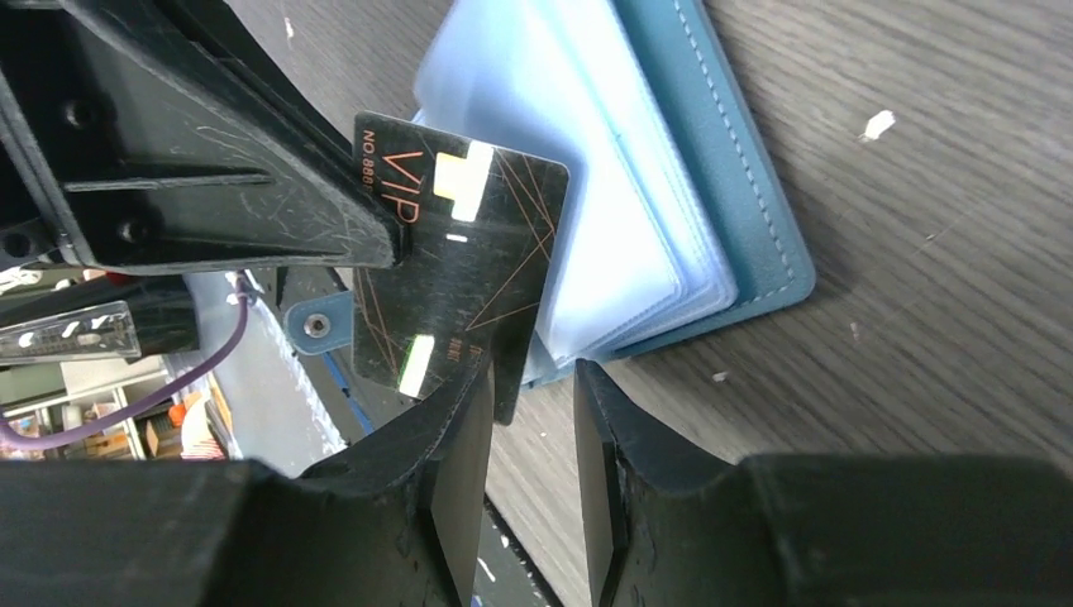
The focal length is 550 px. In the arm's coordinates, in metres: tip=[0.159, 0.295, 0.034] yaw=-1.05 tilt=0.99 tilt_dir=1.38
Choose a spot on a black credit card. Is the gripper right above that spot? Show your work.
Black credit card: pixel (462, 273)
Where the gripper would land: (549, 360)
Offset right in the picture ≈ -0.013 m
Offset up in the picture ≈ 0.025 m
Picture right, in the arm's axes = (cos(yaw), sin(yaw)) = (cos(-1.05), sin(-1.05)) = (0.498, -0.867)
Picture up, in the arm's axes = (-sin(yaw), cos(yaw)) = (0.867, 0.498)
Move = offset right * picture right + offset up * picture up = -0.013 * (0.498, -0.867) + 0.025 * (0.867, 0.498) = (0.015, 0.024) m
New position = tip + move = (0.159, 0.295) + (0.015, 0.024) = (0.174, 0.319) m
Length of the move = sqrt(0.015^2 + 0.024^2) = 0.028 m
Lined up (within 0.02 m)? 0.028 >= 0.02, so no
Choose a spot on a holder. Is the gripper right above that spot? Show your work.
Holder: pixel (710, 190)
Where the gripper would land: (549, 360)
Offset right in the picture ≈ 0.044 m
Offset up in the picture ≈ 0.050 m
Picture right, in the arm's axes = (cos(yaw), sin(yaw)) = (cos(-1.05), sin(-1.05)) = (0.498, -0.867)
Picture up, in the arm's axes = (-sin(yaw), cos(yaw)) = (0.867, 0.498)
Move = offset right * picture right + offset up * picture up = 0.044 * (0.498, -0.867) + 0.050 * (0.867, 0.498) = (0.065, -0.013) m
New position = tip + move = (0.159, 0.295) + (0.065, -0.013) = (0.224, 0.282) m
Length of the move = sqrt(0.065^2 + (-0.013)^2) = 0.066 m
Lined up (within 0.02 m)? 0.066 >= 0.02, so no
